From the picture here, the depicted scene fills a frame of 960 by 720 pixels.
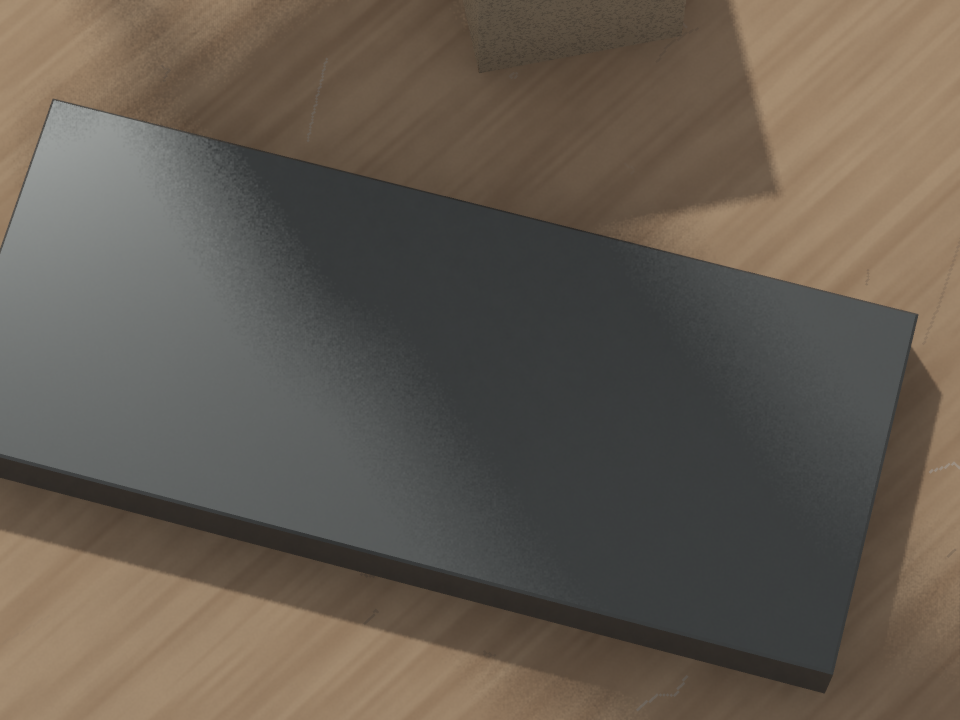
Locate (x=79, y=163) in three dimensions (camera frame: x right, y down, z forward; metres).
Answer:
(-0.113, -0.056, 0.855)

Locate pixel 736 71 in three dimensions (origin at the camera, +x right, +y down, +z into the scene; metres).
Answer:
(0.076, -0.085, 0.889)

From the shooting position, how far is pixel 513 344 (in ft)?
2.742

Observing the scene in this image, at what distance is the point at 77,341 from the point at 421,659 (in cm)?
13.0

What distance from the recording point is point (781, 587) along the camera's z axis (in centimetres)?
81.2

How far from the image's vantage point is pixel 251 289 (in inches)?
33.13

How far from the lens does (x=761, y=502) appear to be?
820 mm

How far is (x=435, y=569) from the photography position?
2.672ft

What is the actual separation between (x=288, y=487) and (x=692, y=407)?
113mm

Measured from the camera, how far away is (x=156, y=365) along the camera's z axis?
83.4cm

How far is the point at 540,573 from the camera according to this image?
813mm

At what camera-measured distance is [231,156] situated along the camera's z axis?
2.806 feet

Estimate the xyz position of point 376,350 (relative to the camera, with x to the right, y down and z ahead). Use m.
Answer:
(-0.029, -0.003, 0.835)

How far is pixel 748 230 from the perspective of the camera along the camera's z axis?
872mm

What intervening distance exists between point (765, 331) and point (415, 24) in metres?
0.146

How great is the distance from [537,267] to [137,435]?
12.0 centimetres

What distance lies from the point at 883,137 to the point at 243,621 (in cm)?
23.4

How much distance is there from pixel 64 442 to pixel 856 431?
0.711 feet
